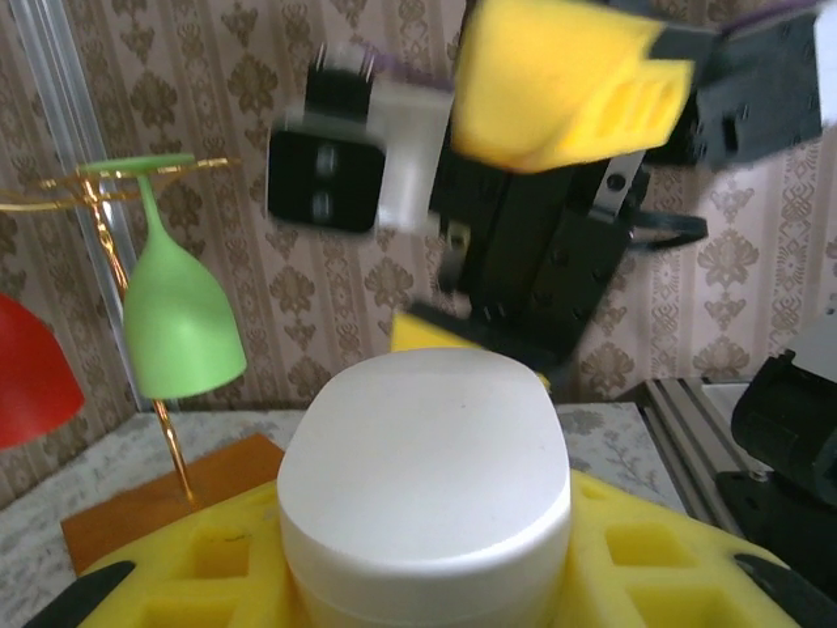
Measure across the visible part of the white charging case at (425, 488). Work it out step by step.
True size ~ 3.6 cm
Edge pixels: (277, 488), (569, 488)
Size in the image = 569 - 277 = 292 px
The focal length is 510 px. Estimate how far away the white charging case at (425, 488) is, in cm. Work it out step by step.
Depth = focal length * true size / size in the image = 510 * 3.6 / 292 = 6.3 cm
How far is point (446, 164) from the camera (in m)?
0.174
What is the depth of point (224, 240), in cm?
71.1
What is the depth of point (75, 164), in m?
0.681
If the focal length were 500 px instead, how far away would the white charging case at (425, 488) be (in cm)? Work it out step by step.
Depth = focal length * true size / size in the image = 500 * 3.6 / 292 = 6.2 cm
